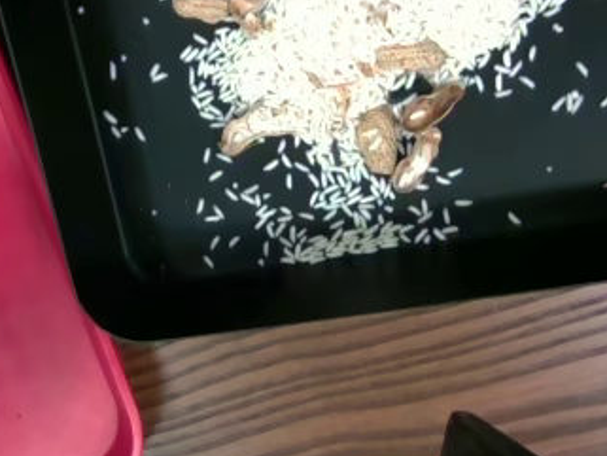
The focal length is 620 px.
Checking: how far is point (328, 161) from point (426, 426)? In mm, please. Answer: 128 mm
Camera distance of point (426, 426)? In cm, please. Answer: 28.5 cm
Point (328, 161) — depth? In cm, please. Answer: 24.7 cm
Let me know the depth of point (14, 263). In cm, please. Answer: 26.0 cm
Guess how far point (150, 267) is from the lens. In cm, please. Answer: 26.0 cm
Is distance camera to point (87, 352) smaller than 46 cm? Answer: yep
